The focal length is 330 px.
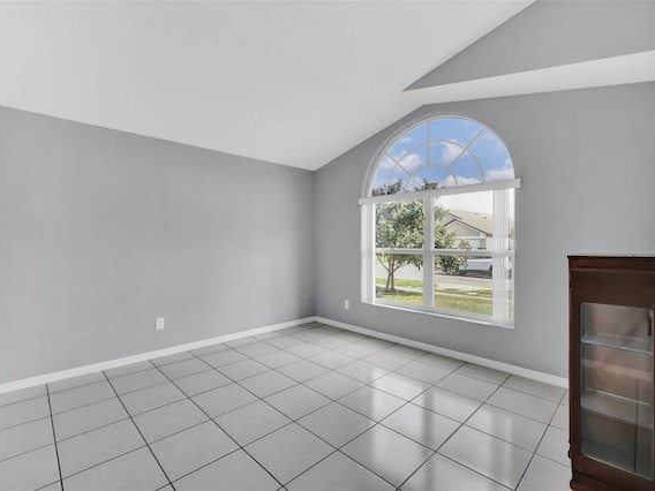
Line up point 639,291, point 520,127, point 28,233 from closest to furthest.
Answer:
point 639,291, point 28,233, point 520,127

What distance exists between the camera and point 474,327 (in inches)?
135

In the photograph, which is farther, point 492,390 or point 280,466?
point 492,390

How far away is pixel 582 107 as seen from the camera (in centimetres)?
283

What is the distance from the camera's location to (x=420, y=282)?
4.06 m

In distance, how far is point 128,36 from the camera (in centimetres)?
218

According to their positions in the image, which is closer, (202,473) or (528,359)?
(202,473)

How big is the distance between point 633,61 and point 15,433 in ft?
15.7

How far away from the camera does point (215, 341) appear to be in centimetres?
391

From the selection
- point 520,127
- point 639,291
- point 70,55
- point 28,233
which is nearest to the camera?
point 639,291

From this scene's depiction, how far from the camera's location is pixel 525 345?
3130mm

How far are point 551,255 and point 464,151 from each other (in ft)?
4.40

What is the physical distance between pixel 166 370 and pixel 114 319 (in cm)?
73

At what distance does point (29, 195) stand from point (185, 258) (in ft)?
4.80

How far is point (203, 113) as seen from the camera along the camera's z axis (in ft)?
10.4

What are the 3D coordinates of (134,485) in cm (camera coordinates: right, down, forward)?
(-99, 123, 163)

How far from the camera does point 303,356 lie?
3.56 m

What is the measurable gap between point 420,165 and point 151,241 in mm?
3149

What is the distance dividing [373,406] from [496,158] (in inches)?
103

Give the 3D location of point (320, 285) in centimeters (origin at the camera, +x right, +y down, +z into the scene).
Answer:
(-12, 61, 504)

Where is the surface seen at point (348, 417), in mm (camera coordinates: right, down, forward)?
(147, 1228, 2347)

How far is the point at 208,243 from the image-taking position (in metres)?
3.85

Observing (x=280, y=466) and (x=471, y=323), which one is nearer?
(x=280, y=466)
